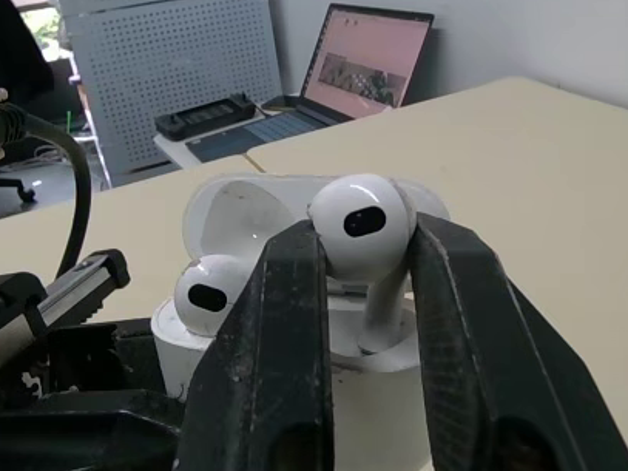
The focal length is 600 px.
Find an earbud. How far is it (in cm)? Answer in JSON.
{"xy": [212, 283], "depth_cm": 10.6}
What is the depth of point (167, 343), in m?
0.105
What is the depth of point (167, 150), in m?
1.155
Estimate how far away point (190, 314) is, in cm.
10.5
